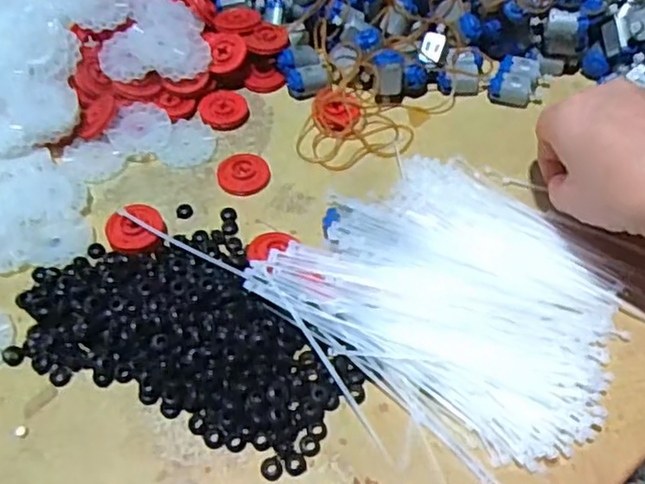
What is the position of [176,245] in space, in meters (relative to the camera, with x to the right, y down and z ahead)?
(-0.082, 0.002, 0.365)

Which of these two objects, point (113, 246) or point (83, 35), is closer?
point (113, 246)

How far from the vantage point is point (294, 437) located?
12.00 inches

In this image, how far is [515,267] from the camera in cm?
36.0

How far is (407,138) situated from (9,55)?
10.13 inches

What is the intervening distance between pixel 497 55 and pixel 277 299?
0.268 m

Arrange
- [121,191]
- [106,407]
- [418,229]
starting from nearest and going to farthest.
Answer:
1. [106,407]
2. [418,229]
3. [121,191]

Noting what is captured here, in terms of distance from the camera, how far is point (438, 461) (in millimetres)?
300

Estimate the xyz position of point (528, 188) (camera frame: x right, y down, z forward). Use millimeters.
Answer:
(128, -33, 406)

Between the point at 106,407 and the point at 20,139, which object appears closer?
the point at 106,407

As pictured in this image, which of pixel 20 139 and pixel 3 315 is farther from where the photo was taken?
pixel 20 139

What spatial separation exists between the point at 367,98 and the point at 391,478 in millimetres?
265

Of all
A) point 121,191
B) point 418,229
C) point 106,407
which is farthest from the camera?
point 121,191

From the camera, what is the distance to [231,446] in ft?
1.005

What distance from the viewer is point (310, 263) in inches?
13.79

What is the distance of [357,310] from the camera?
33.6cm

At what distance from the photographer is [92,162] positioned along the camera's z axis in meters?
0.415

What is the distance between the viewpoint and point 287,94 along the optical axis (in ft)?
1.517

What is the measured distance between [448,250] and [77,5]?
298mm

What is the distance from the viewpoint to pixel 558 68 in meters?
0.468

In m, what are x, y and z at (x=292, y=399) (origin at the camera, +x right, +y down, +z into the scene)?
(-0.014, 0.076, 0.312)

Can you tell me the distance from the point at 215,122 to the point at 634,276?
0.274 meters

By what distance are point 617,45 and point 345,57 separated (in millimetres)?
187
